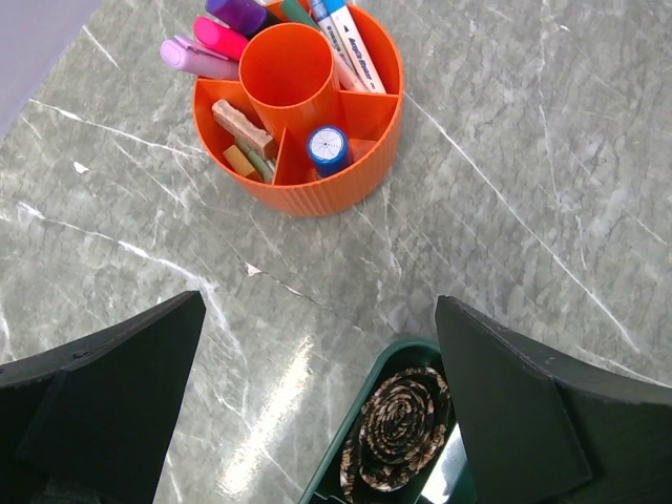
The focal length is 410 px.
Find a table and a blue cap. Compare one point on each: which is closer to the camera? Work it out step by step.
Table: at (546, 158), depth ≈ 36.1 cm
Blue cap: at (328, 147), depth ≈ 27.1 cm
Depths: 27.1 < 36.1
Closer to the camera: blue cap
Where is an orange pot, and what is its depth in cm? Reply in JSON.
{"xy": [316, 184], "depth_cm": 26.8}
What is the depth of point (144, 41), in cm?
40.8
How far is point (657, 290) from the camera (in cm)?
33.6
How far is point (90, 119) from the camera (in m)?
0.397
